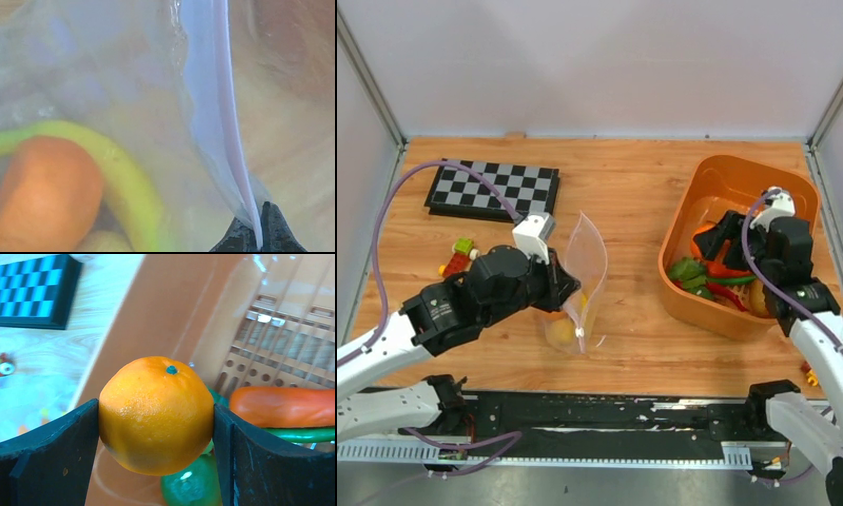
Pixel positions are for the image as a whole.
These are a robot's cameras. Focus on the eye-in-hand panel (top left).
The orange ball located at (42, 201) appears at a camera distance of 31.7 cm.
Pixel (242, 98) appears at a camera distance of 41.6 cm.
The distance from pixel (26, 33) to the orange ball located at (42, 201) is 13.8 cm.
